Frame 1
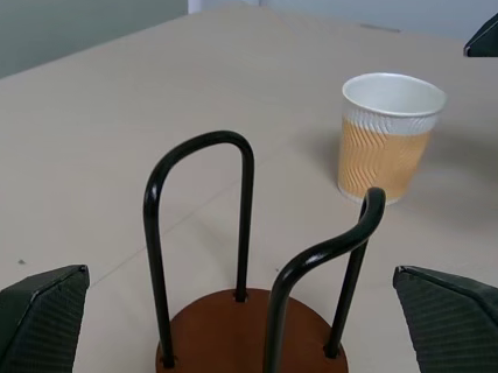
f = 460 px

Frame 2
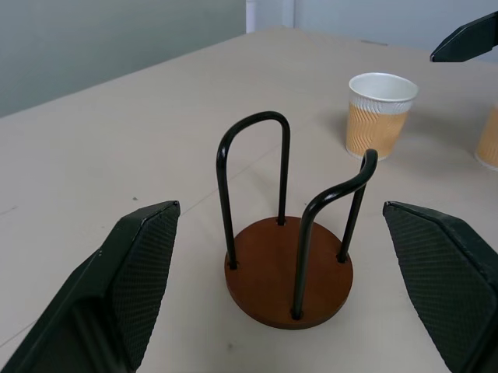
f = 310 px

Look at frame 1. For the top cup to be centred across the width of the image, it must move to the left.
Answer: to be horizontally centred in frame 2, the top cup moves left.
